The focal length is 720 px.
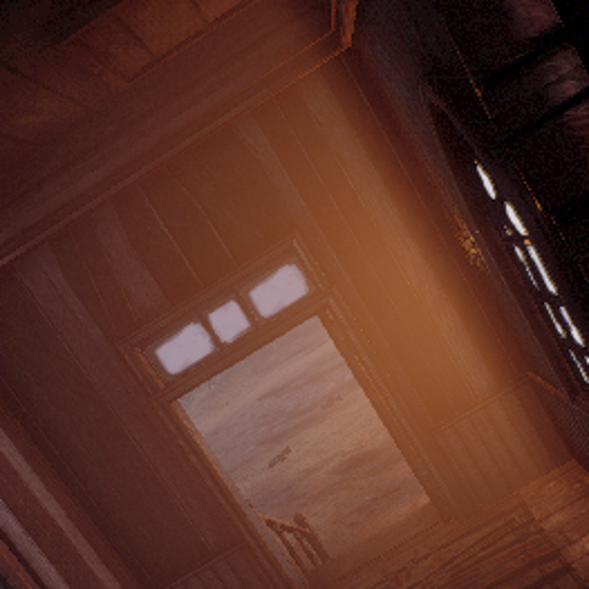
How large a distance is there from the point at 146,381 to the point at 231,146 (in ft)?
6.44

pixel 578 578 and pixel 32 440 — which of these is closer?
pixel 578 578

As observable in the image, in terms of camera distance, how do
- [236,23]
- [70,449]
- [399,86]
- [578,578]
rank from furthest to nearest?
[70,449], [236,23], [399,86], [578,578]

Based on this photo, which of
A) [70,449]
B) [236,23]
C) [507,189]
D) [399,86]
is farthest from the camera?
[70,449]

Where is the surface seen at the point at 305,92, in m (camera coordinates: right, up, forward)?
(0.11, 1.47, 5.71)

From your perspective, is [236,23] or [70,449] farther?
[70,449]

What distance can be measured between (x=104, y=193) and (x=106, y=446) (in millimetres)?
2036

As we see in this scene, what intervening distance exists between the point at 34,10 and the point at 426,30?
192 centimetres

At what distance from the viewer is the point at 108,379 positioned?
5.95 meters

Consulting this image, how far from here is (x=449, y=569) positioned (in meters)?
5.23

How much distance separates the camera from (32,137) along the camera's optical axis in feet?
18.1

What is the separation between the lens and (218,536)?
602cm

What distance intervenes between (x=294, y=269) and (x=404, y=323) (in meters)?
30.8

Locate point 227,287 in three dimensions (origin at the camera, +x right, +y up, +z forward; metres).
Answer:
(-0.51, 0.02, 5.80)

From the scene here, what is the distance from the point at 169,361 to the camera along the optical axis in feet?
140

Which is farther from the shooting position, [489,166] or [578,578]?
[578,578]

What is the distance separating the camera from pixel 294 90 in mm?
5713

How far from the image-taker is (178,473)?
19.7ft

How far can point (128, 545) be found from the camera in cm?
606

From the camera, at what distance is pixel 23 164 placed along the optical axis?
19.0 ft

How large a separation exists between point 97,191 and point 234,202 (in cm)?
103

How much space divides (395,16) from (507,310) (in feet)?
7.59

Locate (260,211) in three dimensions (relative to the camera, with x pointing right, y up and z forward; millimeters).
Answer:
(-240, 607, 5794)
